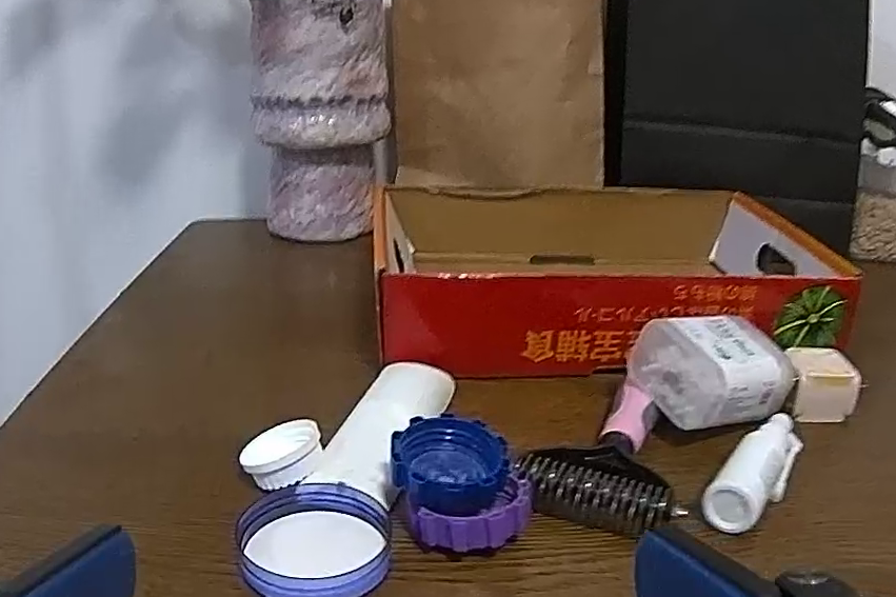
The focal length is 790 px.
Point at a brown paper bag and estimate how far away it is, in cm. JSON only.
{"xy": [497, 78], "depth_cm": 72.3}
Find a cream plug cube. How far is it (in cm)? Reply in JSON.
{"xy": [824, 385], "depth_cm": 42.2}
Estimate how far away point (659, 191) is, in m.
0.672
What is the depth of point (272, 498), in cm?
36.0
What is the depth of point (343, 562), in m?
0.322
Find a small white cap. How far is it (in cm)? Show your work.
Position in the image: (277, 454)
Endpoints: (245, 474), (320, 436)
Apparent size = √((320 − 245)² + (474 − 436)²) = 84 px
Actual size ≈ 4.1 cm
Depth = focal length × actual size / apparent size = 790 × 4.1 / 84 = 38.6 cm
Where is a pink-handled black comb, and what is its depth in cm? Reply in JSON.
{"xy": [591, 477], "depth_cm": 35.8}
